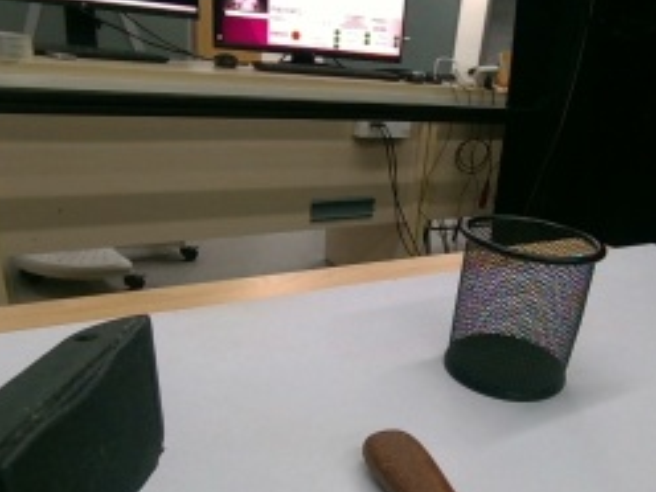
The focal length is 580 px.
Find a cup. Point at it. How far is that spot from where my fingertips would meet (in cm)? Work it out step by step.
Where the fingertips would meet: pixel (415, 339), depth ≈ 11.4 cm
Cup: pixel (530, 257), depth ≈ 32.3 cm
Ahead = object depth − fingertip depth = 32.3 − 11.4 = 20.9 cm
Right of the fingertips ≈ 8.3 cm
Down from the fingertips ≈ -3.2 cm
Total distance = √(ahead² + right² + down²) = √(20.9² + 8.3² + (-3.2)²) = 22.7 cm
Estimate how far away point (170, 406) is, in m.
0.328
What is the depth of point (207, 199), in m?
1.496
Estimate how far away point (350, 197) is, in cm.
170.0
